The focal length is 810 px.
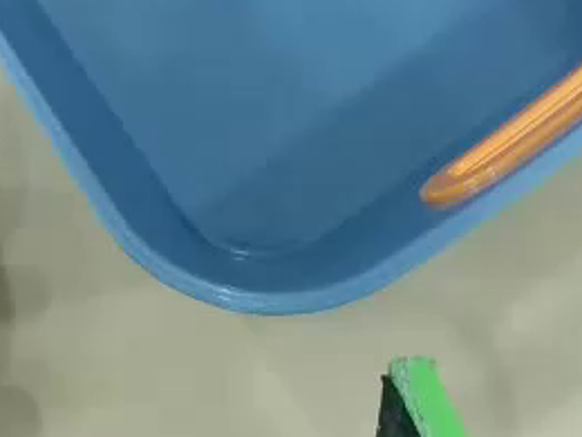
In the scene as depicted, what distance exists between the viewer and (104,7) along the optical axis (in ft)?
0.79

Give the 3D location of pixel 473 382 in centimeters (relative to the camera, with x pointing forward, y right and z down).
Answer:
(24.8, 5.8, 5.1)

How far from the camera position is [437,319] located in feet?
0.82

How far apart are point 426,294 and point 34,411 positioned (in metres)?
0.13

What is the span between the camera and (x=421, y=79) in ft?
0.81

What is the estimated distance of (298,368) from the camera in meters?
0.24

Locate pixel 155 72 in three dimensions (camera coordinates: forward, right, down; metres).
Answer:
(0.240, -0.040, -0.044)

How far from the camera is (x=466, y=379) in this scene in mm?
248

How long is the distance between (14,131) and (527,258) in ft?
0.55

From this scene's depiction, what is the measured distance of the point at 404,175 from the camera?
0.799 feet

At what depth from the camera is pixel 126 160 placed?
0.655 feet

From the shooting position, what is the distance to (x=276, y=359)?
0.24 meters

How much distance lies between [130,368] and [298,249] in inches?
2.47

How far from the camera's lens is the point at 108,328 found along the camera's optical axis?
0.795ft

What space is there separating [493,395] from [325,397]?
0.176ft

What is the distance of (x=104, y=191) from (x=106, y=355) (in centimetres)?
10.9

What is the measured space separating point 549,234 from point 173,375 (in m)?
0.13

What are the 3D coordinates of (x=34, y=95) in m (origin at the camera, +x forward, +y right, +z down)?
(0.147, -0.048, -0.023)
